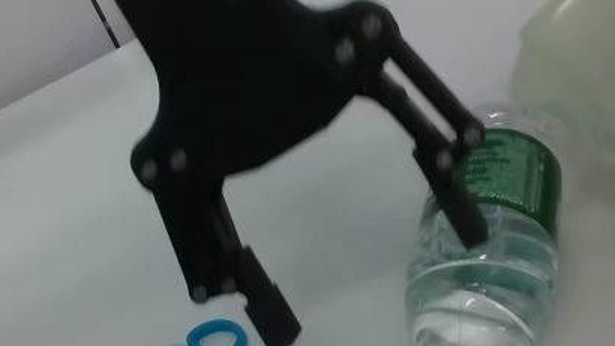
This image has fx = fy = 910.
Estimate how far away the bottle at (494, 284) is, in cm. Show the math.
True size ≈ 5.6 cm
Opposite edges: (410, 273), (553, 293)
Apparent size = √((553 − 410)² + (293 − 273)²) = 144 px
Distance = focal length × true size ÷ apparent size = 910 × 5.6 ÷ 144 = 35.4 cm
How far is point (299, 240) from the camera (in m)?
0.501
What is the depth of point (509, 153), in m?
0.396
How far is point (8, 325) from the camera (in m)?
0.541
